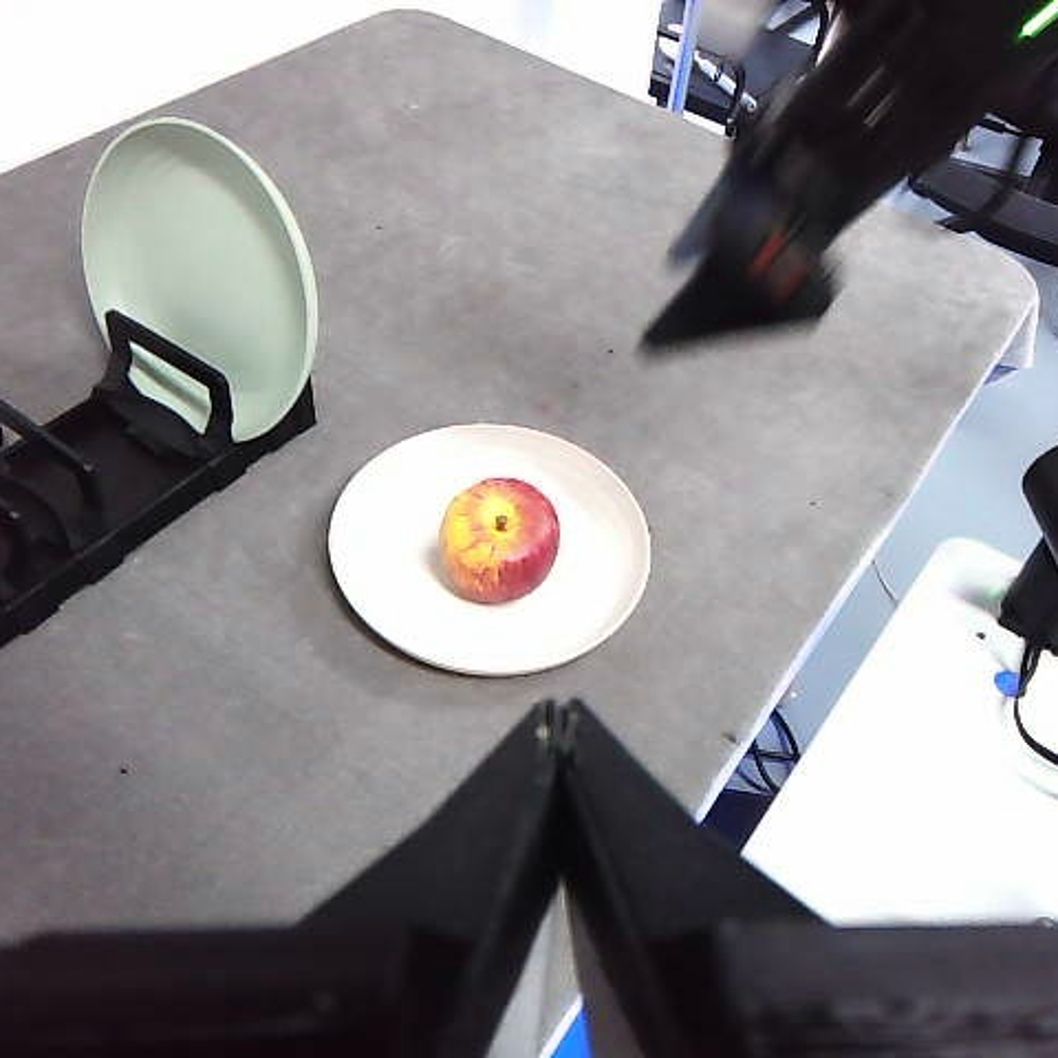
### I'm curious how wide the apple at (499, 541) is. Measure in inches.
2.9 inches wide.

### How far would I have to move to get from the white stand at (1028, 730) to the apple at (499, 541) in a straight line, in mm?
Just about 333 millimetres.

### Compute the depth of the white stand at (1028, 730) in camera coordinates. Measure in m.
Approximately 0.597 metres.

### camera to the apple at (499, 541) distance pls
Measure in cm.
It's about 58.3 centimetres away.

